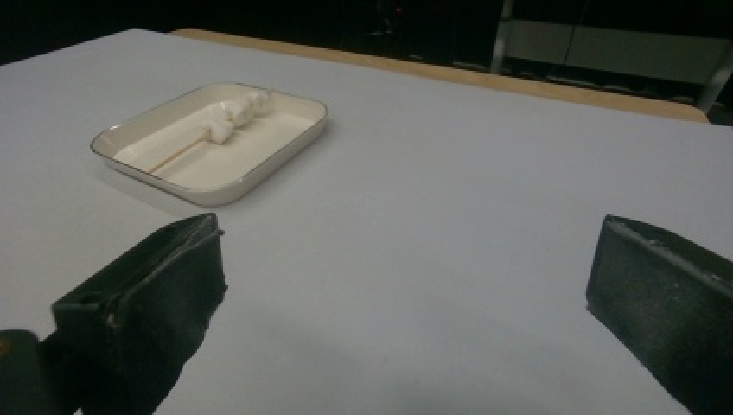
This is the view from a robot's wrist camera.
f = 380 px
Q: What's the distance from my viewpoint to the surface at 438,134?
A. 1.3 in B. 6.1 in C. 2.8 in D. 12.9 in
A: D
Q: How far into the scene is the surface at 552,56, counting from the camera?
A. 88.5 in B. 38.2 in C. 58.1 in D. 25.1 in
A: C
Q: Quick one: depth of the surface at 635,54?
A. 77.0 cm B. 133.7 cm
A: B
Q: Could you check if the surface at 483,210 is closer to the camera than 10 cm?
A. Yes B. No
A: B
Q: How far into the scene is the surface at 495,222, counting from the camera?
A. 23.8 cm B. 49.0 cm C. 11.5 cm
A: A
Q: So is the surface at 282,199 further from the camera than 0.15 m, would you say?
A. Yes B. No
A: A
